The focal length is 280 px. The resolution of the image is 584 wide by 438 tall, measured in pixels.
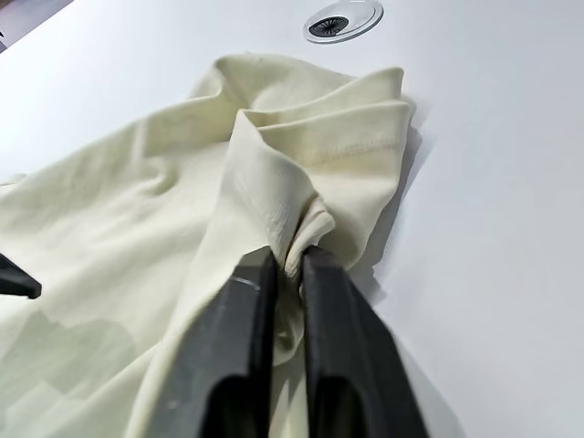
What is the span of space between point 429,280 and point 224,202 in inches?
3.38

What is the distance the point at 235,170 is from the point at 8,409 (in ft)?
0.43

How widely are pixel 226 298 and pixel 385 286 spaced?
5.9cm

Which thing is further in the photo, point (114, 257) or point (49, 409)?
point (114, 257)

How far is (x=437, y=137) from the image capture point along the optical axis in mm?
133

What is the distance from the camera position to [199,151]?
0.16 meters

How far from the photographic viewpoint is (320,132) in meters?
0.13

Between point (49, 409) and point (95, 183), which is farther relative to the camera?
point (95, 183)

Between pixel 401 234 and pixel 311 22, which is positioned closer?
pixel 401 234

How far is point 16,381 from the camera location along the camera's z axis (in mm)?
109

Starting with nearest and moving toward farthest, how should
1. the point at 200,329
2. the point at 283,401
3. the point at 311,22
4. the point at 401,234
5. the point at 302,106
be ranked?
the point at 200,329, the point at 283,401, the point at 401,234, the point at 302,106, the point at 311,22

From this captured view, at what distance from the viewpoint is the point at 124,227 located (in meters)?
0.14

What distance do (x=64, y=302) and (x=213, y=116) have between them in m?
0.12

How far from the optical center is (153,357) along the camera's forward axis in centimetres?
10.0

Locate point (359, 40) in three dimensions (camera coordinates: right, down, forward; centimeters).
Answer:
(4.7, -13.6, 19.4)

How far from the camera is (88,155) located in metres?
0.16

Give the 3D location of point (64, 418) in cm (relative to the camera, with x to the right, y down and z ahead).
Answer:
(-8.1, 6.5, 9.7)

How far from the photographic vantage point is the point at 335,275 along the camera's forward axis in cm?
7.5

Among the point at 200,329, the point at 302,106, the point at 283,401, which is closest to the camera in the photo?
the point at 200,329

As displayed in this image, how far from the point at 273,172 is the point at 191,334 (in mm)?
59

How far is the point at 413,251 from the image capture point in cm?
10.6

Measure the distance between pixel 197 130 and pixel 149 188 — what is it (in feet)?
0.14

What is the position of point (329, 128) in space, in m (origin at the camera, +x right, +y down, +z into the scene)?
(0.018, -0.050, 0.129)
